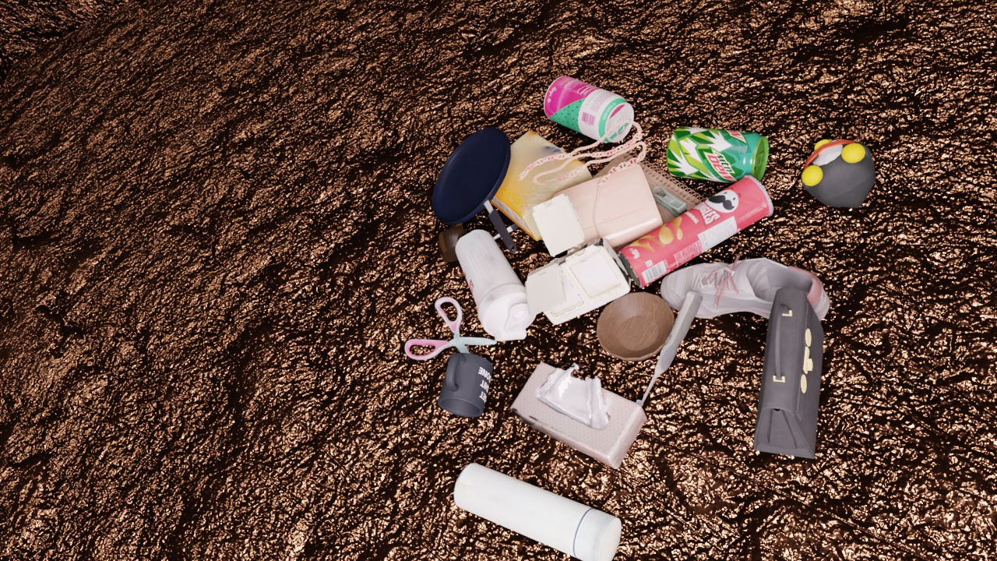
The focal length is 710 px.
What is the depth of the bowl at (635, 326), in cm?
107.4
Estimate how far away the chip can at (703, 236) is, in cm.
109.7
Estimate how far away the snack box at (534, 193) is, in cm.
128.1
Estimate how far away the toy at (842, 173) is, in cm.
105.9
